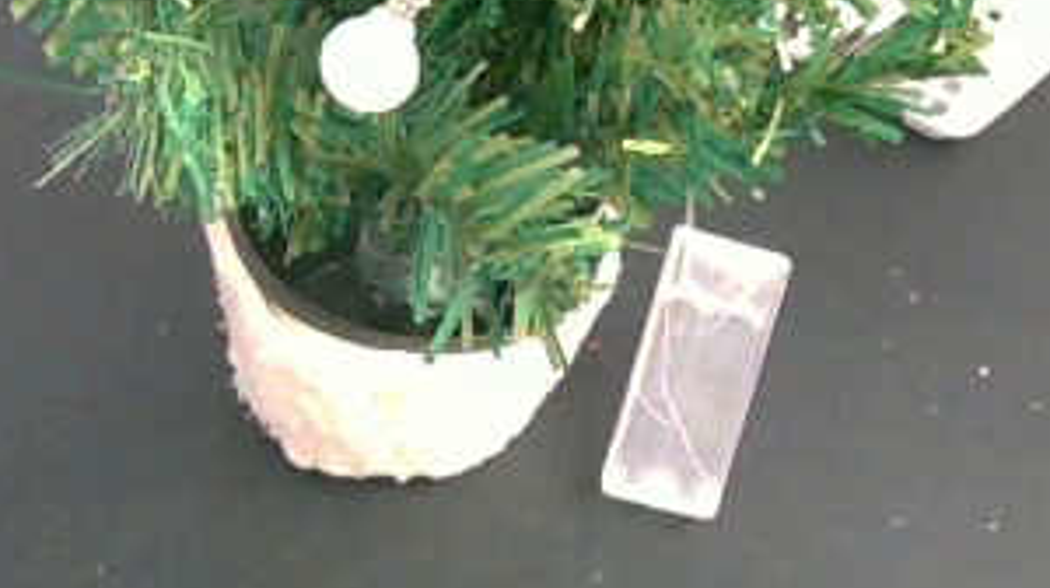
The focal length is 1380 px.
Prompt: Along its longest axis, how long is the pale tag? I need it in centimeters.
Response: Approx. 7.7 cm

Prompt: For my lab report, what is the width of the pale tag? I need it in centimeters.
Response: Approx. 3.5 cm

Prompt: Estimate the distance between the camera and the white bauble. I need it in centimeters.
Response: Approx. 21.7 cm

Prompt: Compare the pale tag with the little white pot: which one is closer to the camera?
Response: The little white pot

